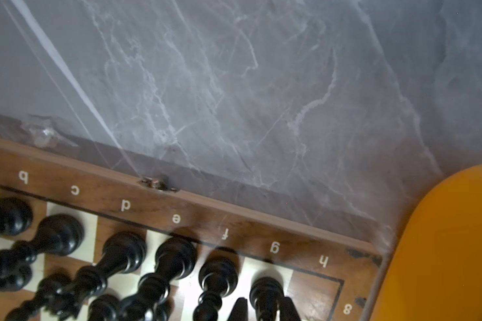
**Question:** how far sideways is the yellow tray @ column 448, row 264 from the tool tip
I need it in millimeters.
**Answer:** Best guess: 69 millimeters right.

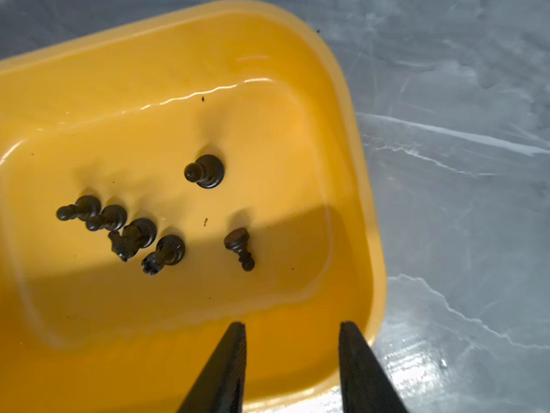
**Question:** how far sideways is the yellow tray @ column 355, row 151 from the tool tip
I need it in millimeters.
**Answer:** Best guess: 28 millimeters right.

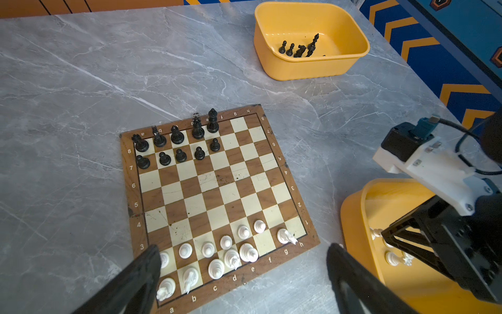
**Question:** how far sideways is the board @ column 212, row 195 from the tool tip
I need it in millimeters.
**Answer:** Best guess: 45 millimeters left.

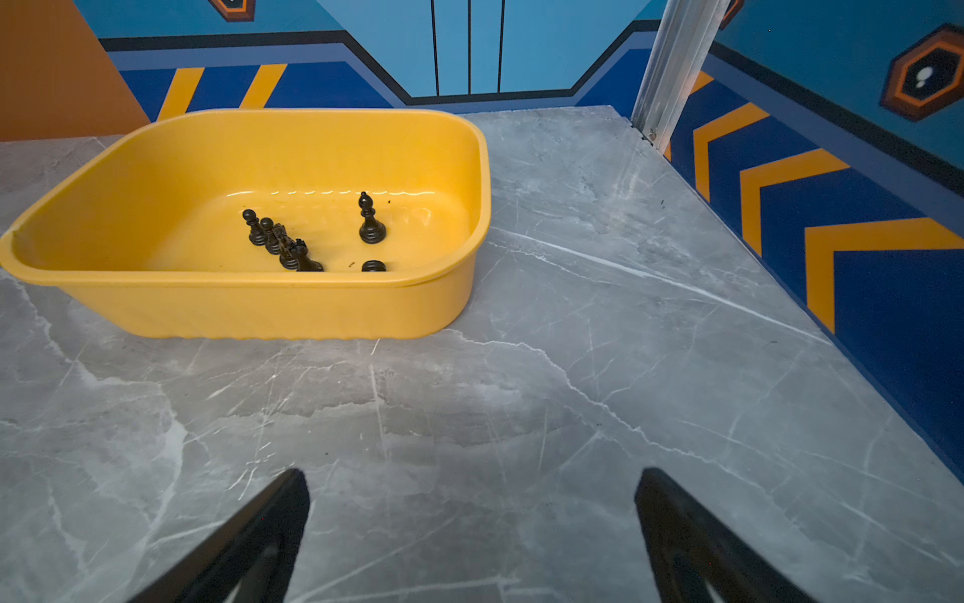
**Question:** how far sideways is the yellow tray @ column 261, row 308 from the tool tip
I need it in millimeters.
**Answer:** Best guess: 102 millimeters left.

